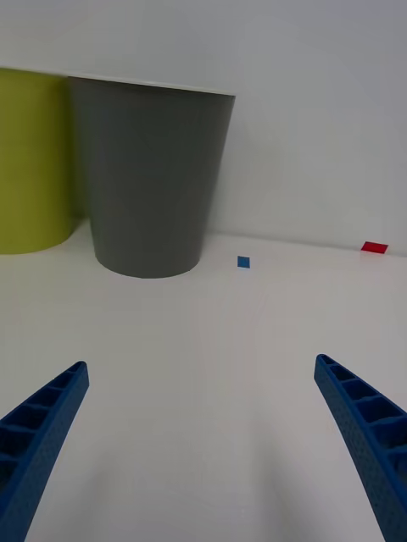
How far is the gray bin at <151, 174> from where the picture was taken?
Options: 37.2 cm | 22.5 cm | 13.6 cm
37.2 cm
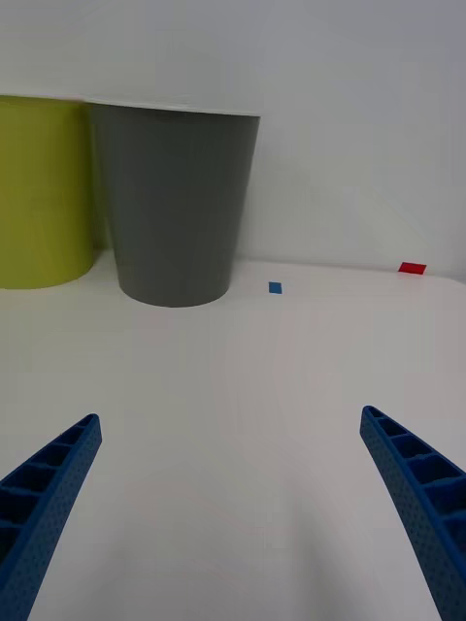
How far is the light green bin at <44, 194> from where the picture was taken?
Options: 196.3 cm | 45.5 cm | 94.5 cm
45.5 cm
